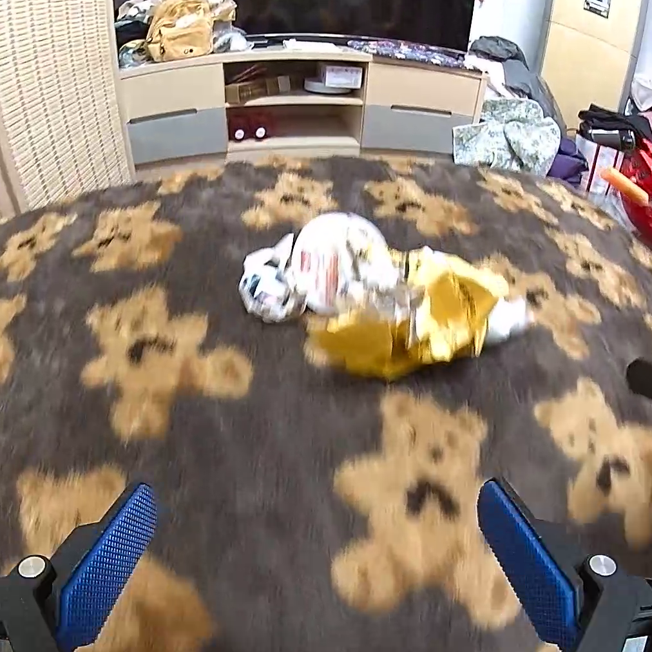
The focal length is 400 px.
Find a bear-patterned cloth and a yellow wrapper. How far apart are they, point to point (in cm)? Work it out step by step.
Bear-patterned cloth: pixel (317, 588), depth ≈ 16.0 cm
Yellow wrapper: pixel (446, 326), depth ≈ 21.2 cm
Offset across the image ≈ 14.2 cm
Depth offset = 21.2 - 16.0 = 5.2 cm
Distance = sqrt(offset across the image^2 + depth offset^2) = sqrt(14.2^2 + 5.2^2) = 15.1 cm
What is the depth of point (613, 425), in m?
0.22
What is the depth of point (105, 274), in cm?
29.5
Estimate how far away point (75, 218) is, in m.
0.36
